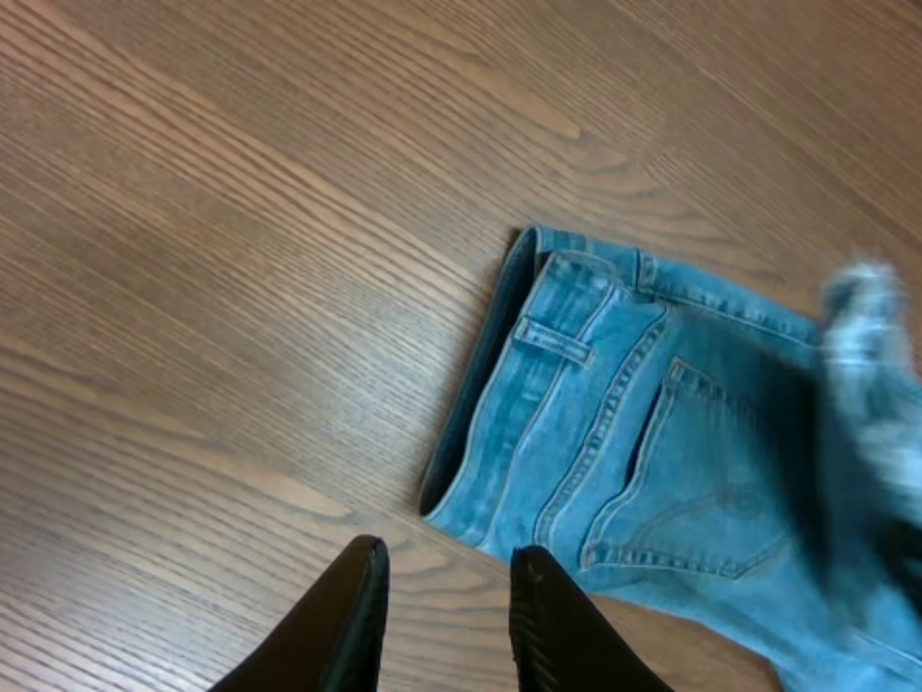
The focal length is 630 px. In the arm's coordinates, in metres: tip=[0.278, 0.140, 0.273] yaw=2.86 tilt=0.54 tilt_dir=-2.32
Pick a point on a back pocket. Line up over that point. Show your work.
Back pocket: at (692, 519)
Going straight down, the gripper lands at: (325, 413)
Offset right in the picture ≈ 0.240 m
Offset up in the picture ≈ -0.073 m
Picture right, in the arm's axes = (cos(yaw), sin(yaw)) = (cos(2.86), sin(2.86)) = (-0.961, 0.278)
Picture up, in the arm's axes = (-sin(yaw), cos(yaw)) = (-0.278, -0.961)
Move = offset right · picture right + offset up · picture up = 0.240 · (-0.961, 0.278) + (-0.073) · (-0.278, -0.961) = (-0.210, 0.137) m
Goal = tip + move = (0.278, 0.140) + (-0.210, 0.137) = (0.068, 0.277) m
Distance to move = √((-0.210)² + 0.137²) = 0.251 m
Lined up already (within 0.02 m)? 0.251 ≥ 0.02, so no
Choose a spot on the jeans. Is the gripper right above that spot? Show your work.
Jeans: at (640, 441)
Going straight down, the gripper lands at: (325, 413)
Offset right in the picture ≈ 0.201 m
Offset up in the picture ≈ -0.020 m
Picture right, in the arm's axes = (cos(yaw), sin(yaw)) = (cos(2.86), sin(2.86)) = (-0.961, 0.278)
Picture up, in the arm's axes = (-sin(yaw), cos(yaw)) = (-0.278, -0.961)
Move = offset right · picture right + offset up · picture up = 0.201 · (-0.961, 0.278) + (-0.020) · (-0.278, -0.961) = (-0.188, 0.075) m
Goal = tip + move = (0.278, 0.140) + (-0.188, 0.075) = (0.090, 0.215) m
Distance to move = √((-0.188)² + 0.075²) = 0.202 m
Lined up (within 0.02 m)? 0.202 ≥ 0.02, so no
